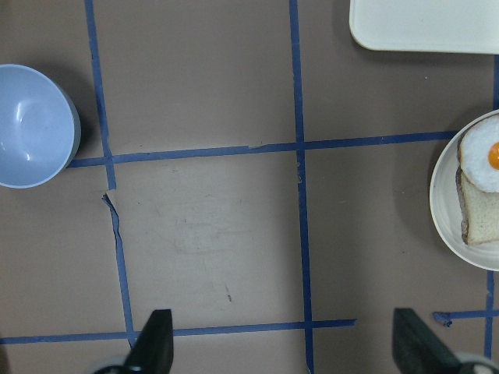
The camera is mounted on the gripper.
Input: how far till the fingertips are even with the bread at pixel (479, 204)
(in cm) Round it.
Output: 28
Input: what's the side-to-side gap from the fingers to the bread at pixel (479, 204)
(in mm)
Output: right: 261
